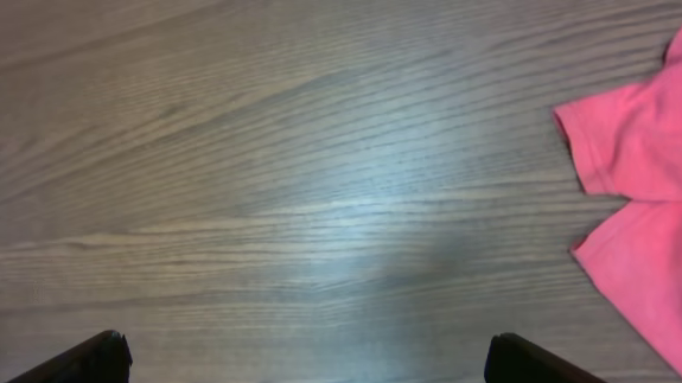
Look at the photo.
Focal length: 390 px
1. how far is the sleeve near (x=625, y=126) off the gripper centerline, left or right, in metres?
0.246 m right
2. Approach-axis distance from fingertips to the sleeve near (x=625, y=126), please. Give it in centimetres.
Approximately 22.7 cm
